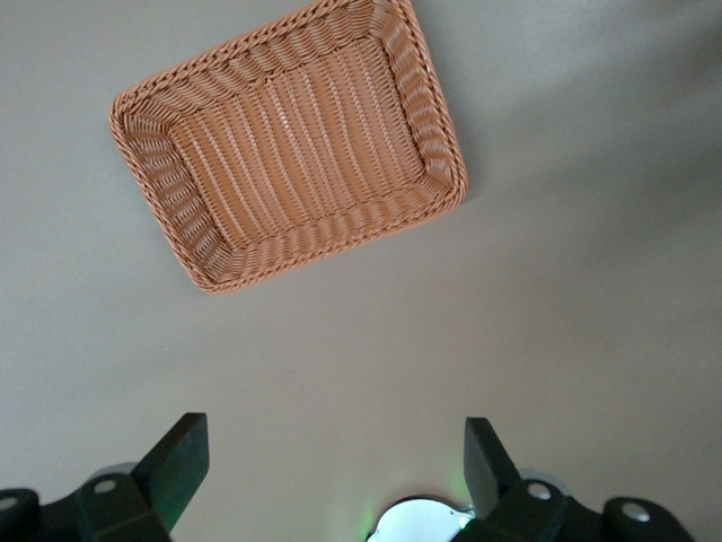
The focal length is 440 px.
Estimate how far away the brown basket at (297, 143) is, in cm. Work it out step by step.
Physical span ≈ 34.3 cm
Edge pixels: (144, 194), (439, 86)
Span in pixels = √((439 − 144)² + (194 − 86)²) = 314 px
Depth = focal length × physical span / span in pixels = 440 × 34.3 / 314 = 48.1 cm
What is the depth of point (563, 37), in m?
0.484
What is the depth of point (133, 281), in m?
0.592
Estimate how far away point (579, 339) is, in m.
0.598
